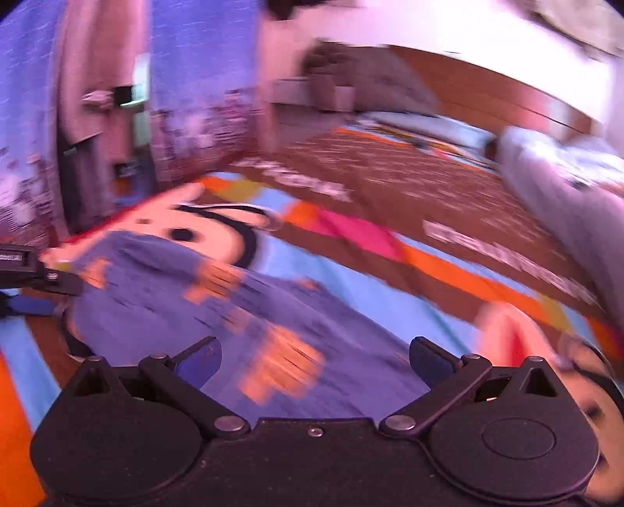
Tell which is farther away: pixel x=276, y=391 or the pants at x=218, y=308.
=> pants at x=218, y=308
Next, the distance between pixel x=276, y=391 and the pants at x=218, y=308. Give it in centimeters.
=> 10.6
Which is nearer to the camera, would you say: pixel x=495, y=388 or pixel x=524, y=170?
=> pixel x=495, y=388
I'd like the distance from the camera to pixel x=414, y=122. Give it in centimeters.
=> 126.9
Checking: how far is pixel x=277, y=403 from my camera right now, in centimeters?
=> 20.4
